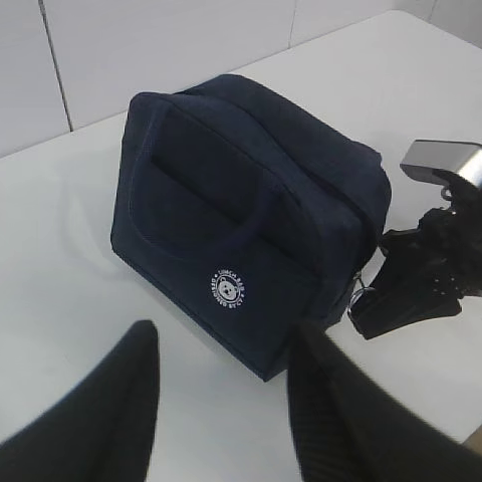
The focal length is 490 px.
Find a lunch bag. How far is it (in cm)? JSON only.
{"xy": [235, 222], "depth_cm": 38.6}
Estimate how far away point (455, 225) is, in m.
0.354
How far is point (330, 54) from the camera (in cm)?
83.4
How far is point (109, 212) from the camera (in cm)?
58.3
